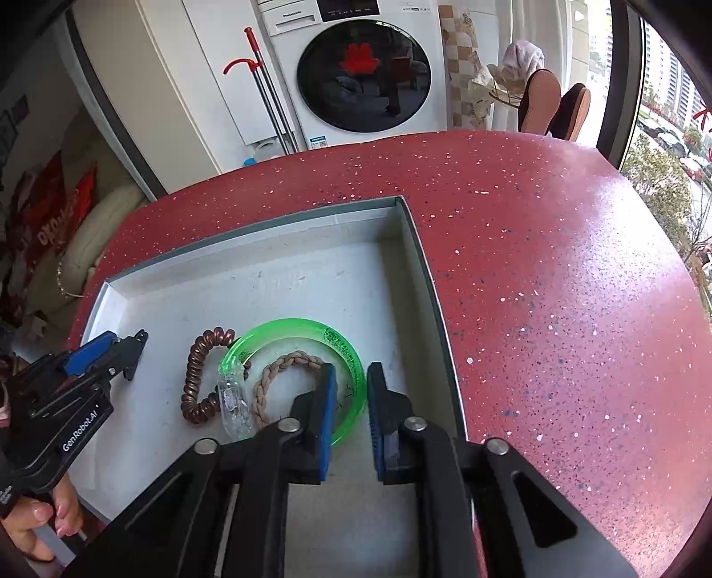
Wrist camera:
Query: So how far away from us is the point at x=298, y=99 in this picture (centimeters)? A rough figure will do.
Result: Roughly 83 cm
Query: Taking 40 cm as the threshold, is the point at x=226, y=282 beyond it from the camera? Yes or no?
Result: No
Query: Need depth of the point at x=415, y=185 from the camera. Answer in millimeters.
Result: Roughly 220 mm
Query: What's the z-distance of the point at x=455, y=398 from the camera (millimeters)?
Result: Roughly 97 mm
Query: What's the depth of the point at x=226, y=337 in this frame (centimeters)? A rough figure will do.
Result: Roughly 15 cm
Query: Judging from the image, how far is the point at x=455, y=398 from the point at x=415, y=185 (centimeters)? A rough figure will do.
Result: Roughly 19 cm
